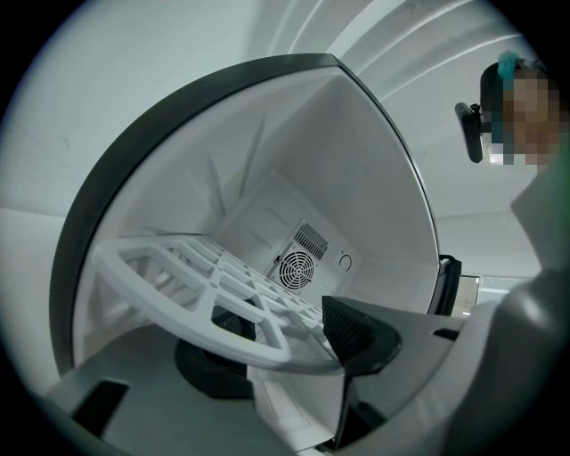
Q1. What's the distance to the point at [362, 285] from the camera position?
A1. About 12.0 inches.

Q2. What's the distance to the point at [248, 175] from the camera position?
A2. About 5.4 inches.

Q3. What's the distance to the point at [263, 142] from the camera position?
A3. About 3.7 inches.

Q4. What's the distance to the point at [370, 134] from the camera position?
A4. About 4.5 inches.

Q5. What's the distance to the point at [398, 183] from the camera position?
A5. About 5.4 inches.

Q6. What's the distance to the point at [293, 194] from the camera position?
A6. About 10.8 inches.

